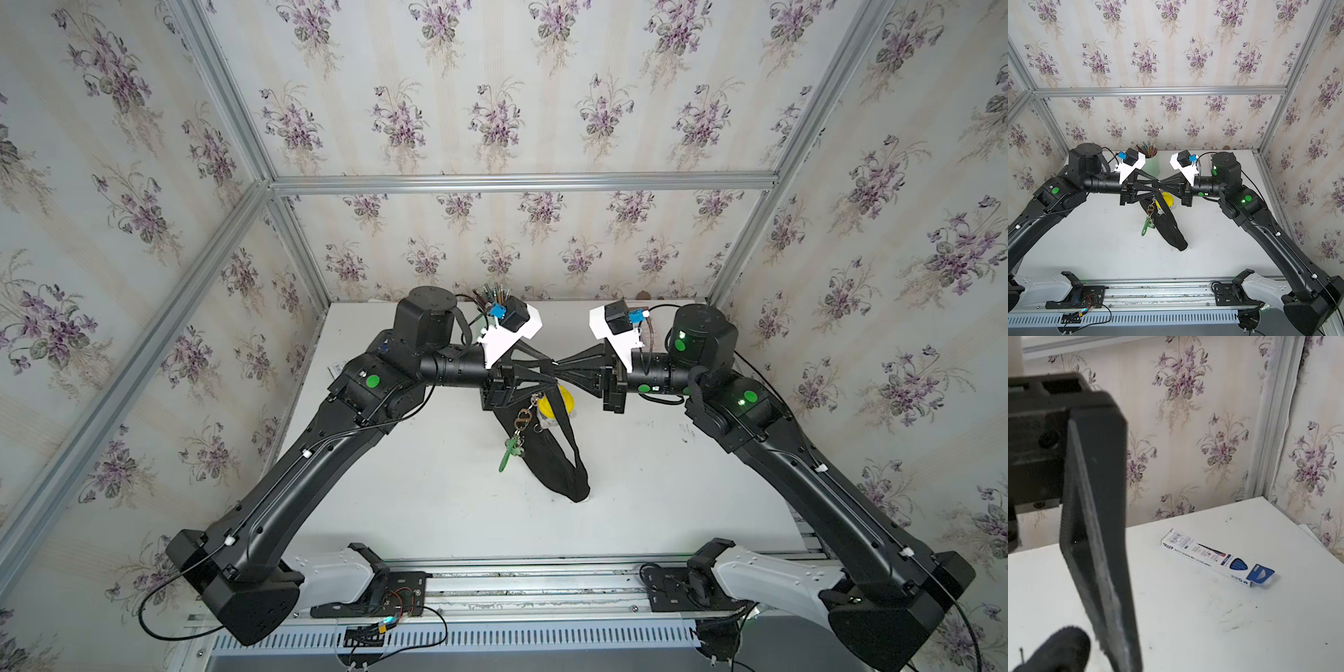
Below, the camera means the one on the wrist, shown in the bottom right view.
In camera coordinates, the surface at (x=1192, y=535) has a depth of 80.3 centimeters.
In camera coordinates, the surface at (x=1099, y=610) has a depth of 11.3 centimeters.
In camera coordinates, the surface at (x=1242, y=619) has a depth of 64.1 centimeters.
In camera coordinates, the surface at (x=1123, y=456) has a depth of 11.2 centimeters.
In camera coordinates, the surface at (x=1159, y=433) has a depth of 79.9 centimeters.
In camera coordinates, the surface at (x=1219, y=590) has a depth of 68.7 centimeters.
